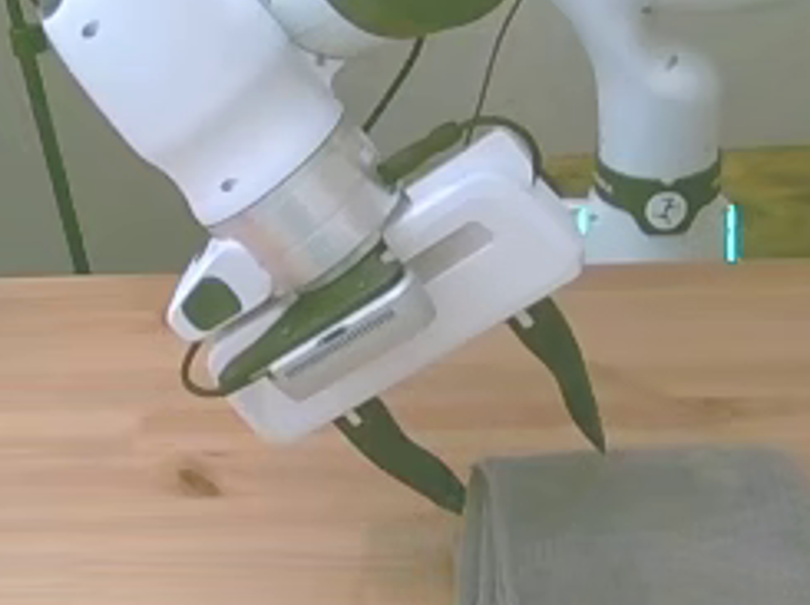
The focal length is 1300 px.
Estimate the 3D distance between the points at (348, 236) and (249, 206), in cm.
4.7
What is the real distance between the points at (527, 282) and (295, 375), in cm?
13.2
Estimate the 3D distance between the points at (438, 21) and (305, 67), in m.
0.086
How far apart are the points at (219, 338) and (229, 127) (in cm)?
12.1
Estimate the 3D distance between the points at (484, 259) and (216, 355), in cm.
14.6
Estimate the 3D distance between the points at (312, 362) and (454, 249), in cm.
9.9
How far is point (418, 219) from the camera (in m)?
0.609
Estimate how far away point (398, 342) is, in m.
0.648
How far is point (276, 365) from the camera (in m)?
0.663
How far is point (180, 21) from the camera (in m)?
0.547
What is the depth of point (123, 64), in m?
0.550
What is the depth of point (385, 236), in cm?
61.5
